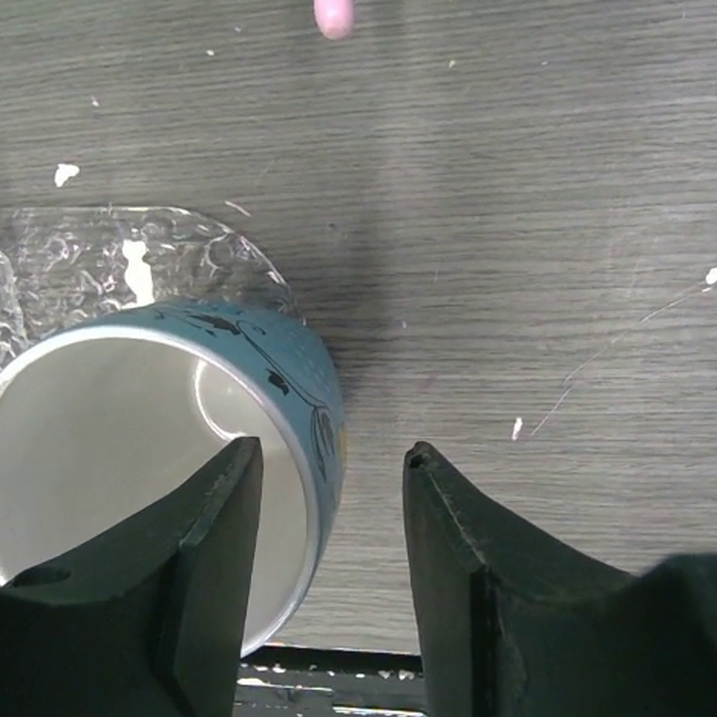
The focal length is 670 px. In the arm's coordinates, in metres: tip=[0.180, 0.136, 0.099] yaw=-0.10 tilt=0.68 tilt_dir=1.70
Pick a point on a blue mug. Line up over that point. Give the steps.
Blue mug: pixel (117, 405)
Where the gripper would land: (327, 456)
Gap right in the picture: about -0.069 m
Gap up in the picture: about -0.001 m
Picture right, in the arm's axes = (cos(yaw), sin(yaw)) = (cos(-0.10), sin(-0.10)) = (0.995, -0.100)
Picture up, in the arm's axes = (-sin(yaw), cos(yaw)) = (0.100, 0.995)
Move = gap right * picture right + gap up * picture up = -0.069 * (0.995, -0.100) + (-0.001) * (0.100, 0.995) = (-0.069, 0.006) m
Goal = tip + move = (0.180, 0.136) + (-0.069, 0.006) = (0.111, 0.142) m
Distance to move = sqrt((-0.069)^2 + 0.006^2) = 0.069 m
Lined up before moving (within 0.02 m)? 0.069 >= 0.02, so no
